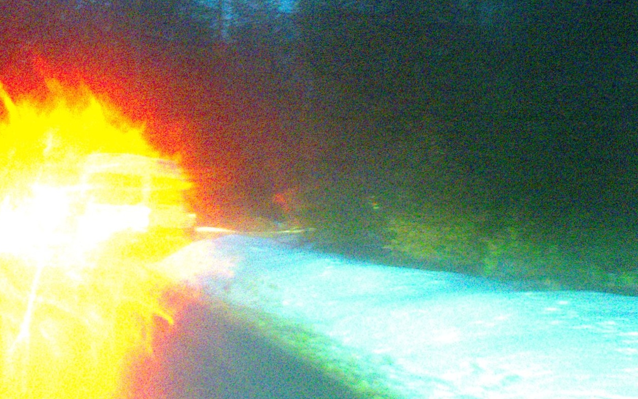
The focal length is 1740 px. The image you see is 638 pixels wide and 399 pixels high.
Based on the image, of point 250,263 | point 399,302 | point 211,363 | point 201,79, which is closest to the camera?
point 211,363

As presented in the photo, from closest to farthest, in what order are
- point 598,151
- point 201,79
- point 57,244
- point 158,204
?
point 598,151 → point 57,244 → point 158,204 → point 201,79

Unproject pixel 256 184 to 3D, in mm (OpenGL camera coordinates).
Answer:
(-2649, 650, -73766)

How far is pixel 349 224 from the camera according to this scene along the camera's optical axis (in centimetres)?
3653

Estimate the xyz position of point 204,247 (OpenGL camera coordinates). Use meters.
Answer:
(-2.49, -1.03, -37.82)

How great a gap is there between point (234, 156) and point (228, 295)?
161 ft

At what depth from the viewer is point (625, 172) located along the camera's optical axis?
20.1 metres

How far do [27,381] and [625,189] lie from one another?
8.29 m

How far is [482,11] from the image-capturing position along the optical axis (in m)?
36.4

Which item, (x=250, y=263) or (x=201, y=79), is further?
(x=201, y=79)

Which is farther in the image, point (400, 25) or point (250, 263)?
point (400, 25)

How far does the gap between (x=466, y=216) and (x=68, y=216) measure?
597 centimetres

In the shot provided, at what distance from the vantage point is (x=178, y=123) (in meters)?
74.1

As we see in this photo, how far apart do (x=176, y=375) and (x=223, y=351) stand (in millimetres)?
1597

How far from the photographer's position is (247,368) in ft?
49.4

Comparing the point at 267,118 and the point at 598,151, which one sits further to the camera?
the point at 267,118

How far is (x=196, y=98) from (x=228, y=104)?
142cm

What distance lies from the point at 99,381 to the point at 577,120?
8.62 meters

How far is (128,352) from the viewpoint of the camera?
54.0 ft

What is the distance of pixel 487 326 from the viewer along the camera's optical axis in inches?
615

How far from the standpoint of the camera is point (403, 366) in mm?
14729

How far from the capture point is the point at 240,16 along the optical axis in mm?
74138

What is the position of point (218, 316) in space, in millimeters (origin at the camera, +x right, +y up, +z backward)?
(-1240, -1439, -21547)
